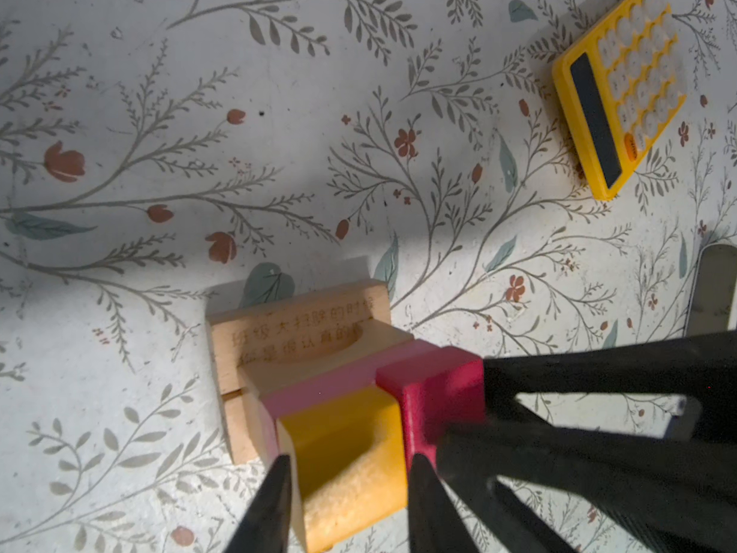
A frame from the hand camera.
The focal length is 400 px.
Can you tell if point <394, 138> is closer to the camera than point <47, 401>? no
How do point <697, 113> and point <448, 183> compare, which is closer to the camera? point <448, 183>
I need to know if point <247, 537> is closer than 0.18 meters to the camera. yes
0.074 meters — is point <98, 104> closer than that to the camera? no
